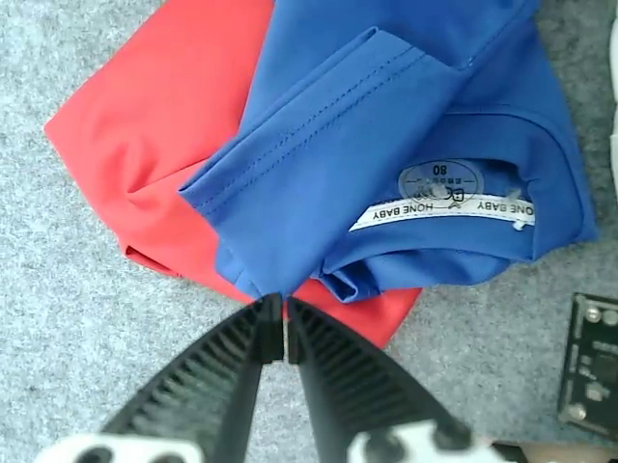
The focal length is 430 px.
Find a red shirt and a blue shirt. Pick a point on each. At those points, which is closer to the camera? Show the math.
Red shirt: pixel (146, 145), depth ~ 20.8 cm
Blue shirt: pixel (386, 145), depth ~ 17.9 cm
Comparison: 17.9 < 20.8
Closer: blue shirt
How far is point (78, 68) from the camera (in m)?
0.243
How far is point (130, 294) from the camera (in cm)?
25.8
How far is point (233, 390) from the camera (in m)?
0.089
